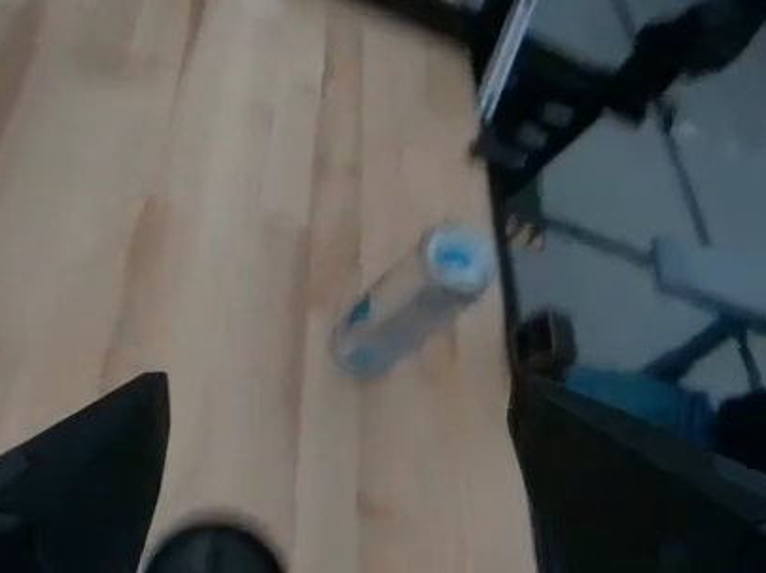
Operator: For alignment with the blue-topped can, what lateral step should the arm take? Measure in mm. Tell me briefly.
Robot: Measured left/right from the fingertips, the blue-topped can sits 75mm right.
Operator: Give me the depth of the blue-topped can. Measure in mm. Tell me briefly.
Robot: From the lens, the blue-topped can is about 367mm away.
